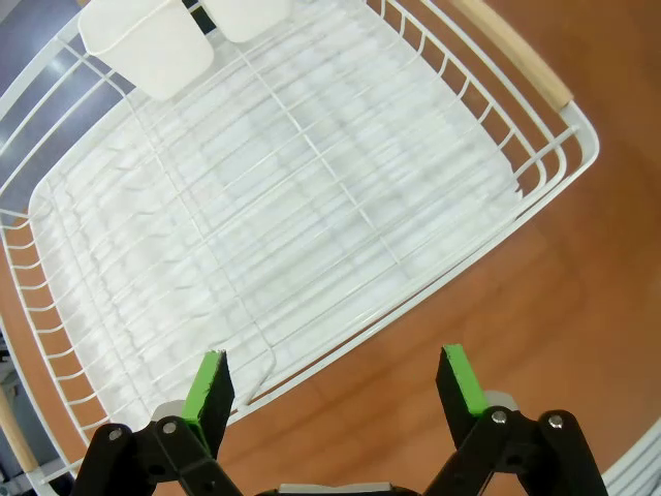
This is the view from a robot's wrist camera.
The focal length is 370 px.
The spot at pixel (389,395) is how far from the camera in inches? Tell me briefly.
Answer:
Its depth is about 11.2 inches.
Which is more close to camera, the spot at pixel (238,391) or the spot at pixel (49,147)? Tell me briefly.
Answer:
The spot at pixel (238,391) is closer.
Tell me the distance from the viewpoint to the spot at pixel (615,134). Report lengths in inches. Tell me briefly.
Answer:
11.1 inches.
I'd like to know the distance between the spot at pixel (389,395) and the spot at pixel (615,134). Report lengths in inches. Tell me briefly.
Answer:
That's roughly 13.0 inches.
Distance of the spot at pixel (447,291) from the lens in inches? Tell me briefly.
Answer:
Roughly 11.3 inches from the viewpoint.
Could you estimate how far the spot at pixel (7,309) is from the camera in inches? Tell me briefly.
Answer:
Looks like 13.4 inches.
